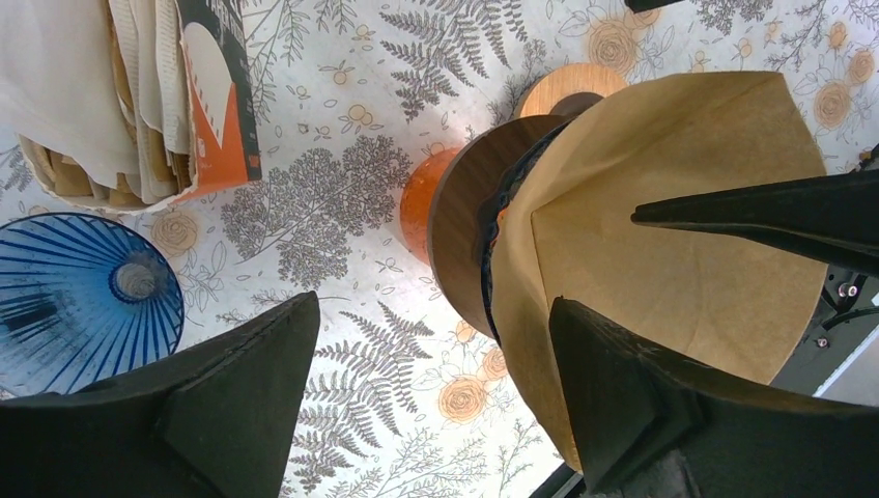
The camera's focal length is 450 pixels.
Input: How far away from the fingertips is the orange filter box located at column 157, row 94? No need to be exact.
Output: 13 cm
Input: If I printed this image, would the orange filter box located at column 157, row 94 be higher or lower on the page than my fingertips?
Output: higher
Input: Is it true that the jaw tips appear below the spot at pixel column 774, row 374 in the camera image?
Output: no
